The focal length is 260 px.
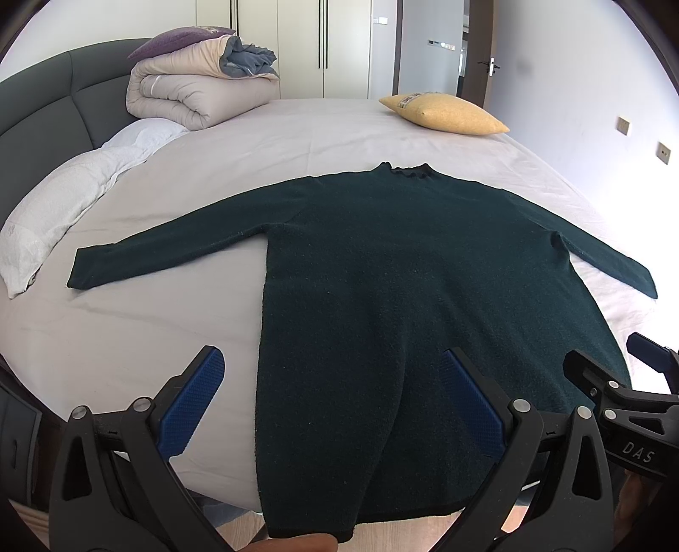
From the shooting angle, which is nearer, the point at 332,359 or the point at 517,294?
the point at 332,359

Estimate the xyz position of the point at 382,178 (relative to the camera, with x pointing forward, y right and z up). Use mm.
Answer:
(499, 100, 192)

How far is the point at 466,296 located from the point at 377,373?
15.0 cm

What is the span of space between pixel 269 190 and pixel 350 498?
0.468 m

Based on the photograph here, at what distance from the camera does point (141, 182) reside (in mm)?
572

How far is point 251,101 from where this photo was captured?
1041 mm

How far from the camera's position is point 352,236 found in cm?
35.9

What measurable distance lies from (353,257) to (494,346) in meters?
0.200

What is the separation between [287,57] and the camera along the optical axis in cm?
176.2

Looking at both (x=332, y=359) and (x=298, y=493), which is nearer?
(x=298, y=493)

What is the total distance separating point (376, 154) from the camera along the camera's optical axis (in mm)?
620

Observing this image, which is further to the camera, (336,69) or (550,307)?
(336,69)

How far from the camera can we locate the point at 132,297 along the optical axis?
0.284 m

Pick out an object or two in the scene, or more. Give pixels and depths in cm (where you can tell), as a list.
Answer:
- bed (127,331): 24.7 cm
- rolled duvet (191,89): 87.8 cm
- dark headboard (47,102)
- dark green long-sleeved sweater (403,272): 31.2 cm
- white pillow (64,204)

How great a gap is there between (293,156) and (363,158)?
6.86 inches

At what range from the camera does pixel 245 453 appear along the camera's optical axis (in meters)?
0.173

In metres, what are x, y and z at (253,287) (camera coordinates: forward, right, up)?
(0.305, -0.095, -0.015)

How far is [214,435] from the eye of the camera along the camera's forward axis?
0.182 meters
